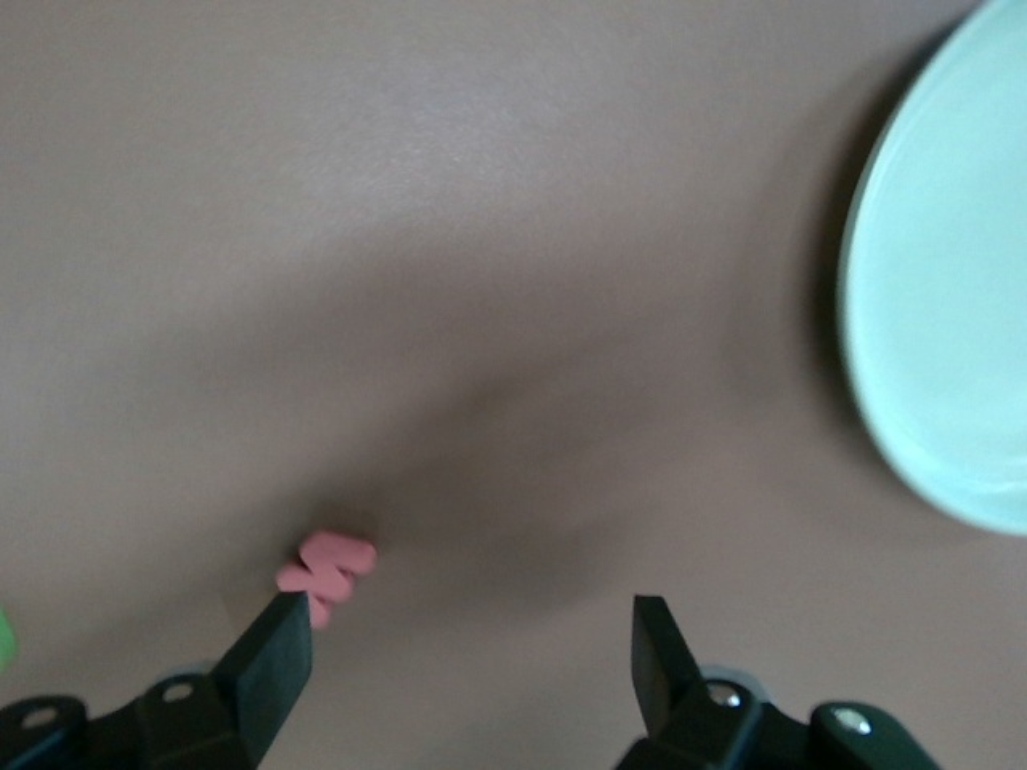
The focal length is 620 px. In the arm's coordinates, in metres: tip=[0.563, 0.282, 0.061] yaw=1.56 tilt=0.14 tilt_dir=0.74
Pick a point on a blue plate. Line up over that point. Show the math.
Blue plate: at (936, 239)
Going straight down, the gripper lands at: (469, 507)
Offset right in the picture ≈ 0.168 m
Offset up in the picture ≈ 0.097 m
Picture right, in the arm's axes = (cos(yaw), sin(yaw)) = (cos(1.56), sin(1.56)) = (0.011, 1.000)
Picture up, in the arm's axes = (-sin(yaw), cos(yaw)) = (-1.000, 0.011)
Move = offset right × picture right + offset up × picture up = 0.168 × (0.011, 1.000) + 0.097 × (-1.000, 0.011) = (-0.095, 0.169) m
New position = tip + move = (0.563, 0.282) + (-0.095, 0.169) = (0.468, 0.451) m
Distance to move = √((-0.095)² + 0.169²) = 0.194 m
Lined up to begin with (within 0.02 m)? 0.194 ≥ 0.02, so no
